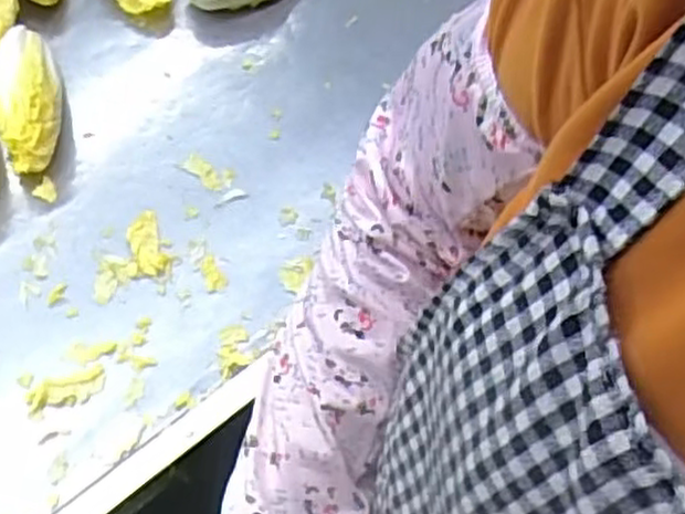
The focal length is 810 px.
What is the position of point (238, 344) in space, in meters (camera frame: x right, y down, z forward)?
(-0.072, 0.059, 0.550)

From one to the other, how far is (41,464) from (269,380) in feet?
0.610

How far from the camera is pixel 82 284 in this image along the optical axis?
1.865 ft

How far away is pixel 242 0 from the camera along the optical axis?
2.282ft

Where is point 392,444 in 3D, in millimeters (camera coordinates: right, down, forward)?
(20, 78, 349)

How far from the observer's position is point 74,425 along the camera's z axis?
52.0 centimetres

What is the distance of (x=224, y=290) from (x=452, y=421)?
1.052 feet

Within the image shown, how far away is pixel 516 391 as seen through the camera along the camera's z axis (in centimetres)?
24.6

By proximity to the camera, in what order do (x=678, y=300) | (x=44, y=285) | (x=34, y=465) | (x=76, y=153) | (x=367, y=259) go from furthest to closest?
(x=76, y=153) > (x=44, y=285) > (x=34, y=465) > (x=367, y=259) > (x=678, y=300)

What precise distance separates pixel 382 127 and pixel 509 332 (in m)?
0.181

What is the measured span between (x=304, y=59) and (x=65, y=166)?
0.222m

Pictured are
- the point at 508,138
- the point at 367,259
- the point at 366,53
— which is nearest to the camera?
the point at 508,138

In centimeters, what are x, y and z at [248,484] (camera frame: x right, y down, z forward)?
(-4.7, 11.2, 40.2)

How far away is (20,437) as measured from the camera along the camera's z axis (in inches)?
20.27

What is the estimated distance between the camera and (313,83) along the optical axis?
686 millimetres

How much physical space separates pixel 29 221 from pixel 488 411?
1.457 feet

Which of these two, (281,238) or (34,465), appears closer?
(34,465)

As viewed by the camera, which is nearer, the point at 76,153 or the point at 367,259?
the point at 367,259

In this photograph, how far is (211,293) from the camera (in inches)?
22.70

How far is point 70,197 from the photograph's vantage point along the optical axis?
607 millimetres

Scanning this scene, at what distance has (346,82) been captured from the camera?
0.701m

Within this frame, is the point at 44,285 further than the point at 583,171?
Yes

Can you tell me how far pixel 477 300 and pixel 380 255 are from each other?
0.127 metres
